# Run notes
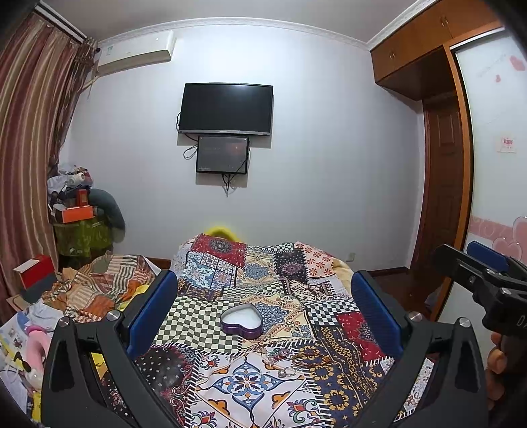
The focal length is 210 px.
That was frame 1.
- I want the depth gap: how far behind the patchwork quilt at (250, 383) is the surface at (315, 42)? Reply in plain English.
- About 122.8 centimeters further away.
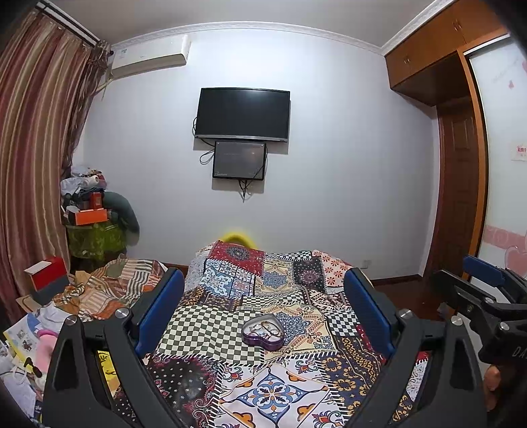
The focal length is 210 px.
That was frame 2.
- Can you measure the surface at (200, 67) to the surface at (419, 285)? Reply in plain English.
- It comes to 320.5 centimeters.
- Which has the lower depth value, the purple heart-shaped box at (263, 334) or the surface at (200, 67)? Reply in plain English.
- The nearer one is the purple heart-shaped box at (263, 334).
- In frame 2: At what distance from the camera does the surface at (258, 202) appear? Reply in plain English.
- 167.8 centimeters from the camera.
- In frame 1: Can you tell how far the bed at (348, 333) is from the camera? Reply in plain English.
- About 42.9 centimeters from the camera.
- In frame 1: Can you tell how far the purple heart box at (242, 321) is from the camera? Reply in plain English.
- The depth is 44.4 centimeters.
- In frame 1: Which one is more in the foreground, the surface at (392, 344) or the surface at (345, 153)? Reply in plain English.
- The surface at (392, 344) is in front.
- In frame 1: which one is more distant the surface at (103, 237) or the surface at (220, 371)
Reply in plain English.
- The surface at (103, 237) is further.
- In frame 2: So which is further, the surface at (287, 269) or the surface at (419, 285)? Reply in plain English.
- The surface at (419, 285) is more distant.
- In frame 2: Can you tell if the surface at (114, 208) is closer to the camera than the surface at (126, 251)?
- Yes
